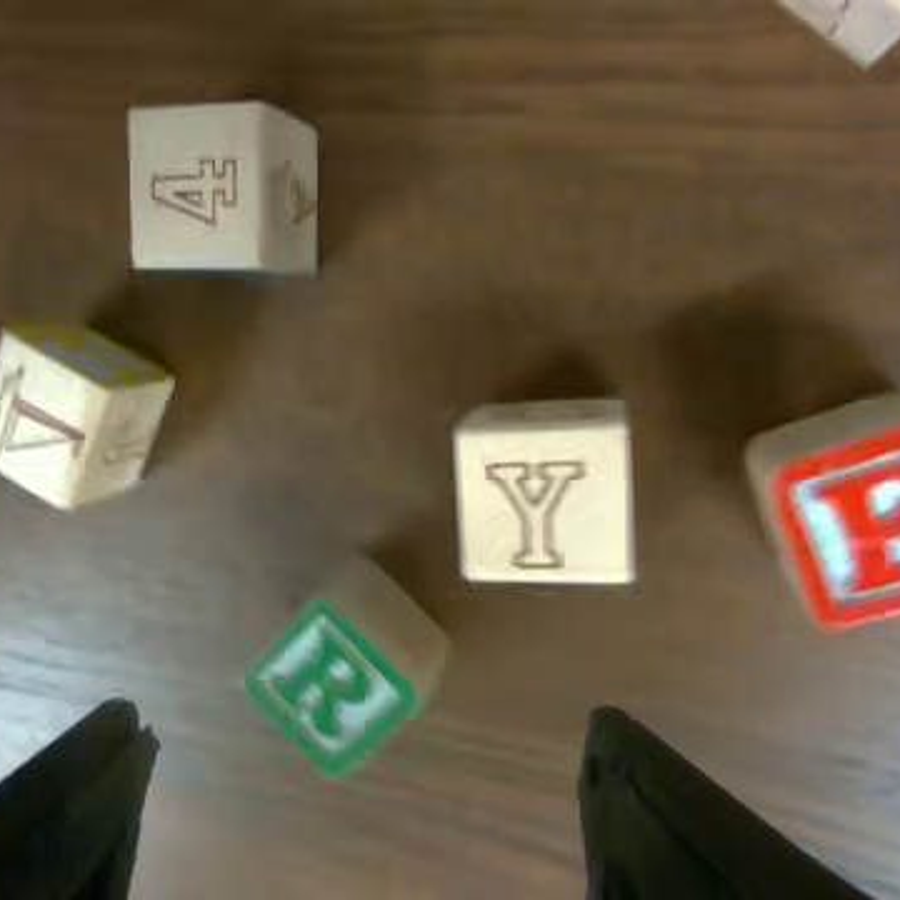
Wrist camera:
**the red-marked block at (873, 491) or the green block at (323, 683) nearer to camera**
the red-marked block

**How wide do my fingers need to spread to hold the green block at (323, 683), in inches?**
approx. 1.2 inches

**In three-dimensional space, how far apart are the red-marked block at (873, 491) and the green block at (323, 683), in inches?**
approx. 4.2 inches

